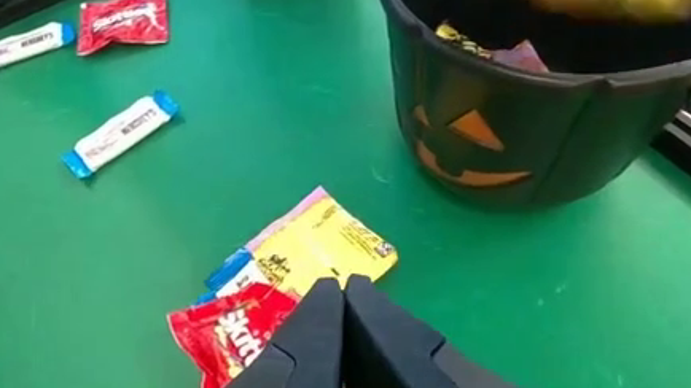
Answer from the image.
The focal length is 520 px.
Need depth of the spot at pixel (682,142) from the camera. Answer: Approximately 350 mm.
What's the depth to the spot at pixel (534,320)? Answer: Approximately 304 mm.
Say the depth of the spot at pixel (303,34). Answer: Approximately 452 mm.
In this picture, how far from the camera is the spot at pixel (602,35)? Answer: Approximately 358 mm.
